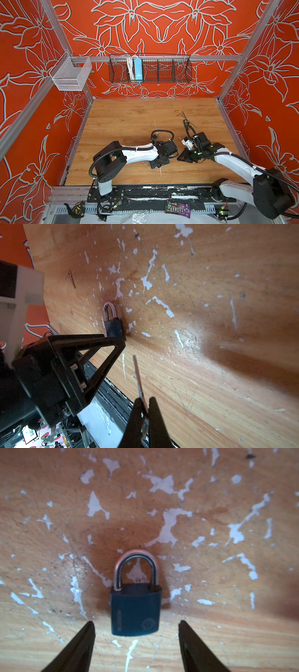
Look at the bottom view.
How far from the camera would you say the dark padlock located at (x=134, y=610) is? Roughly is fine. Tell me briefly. About 0.09 m from the camera.
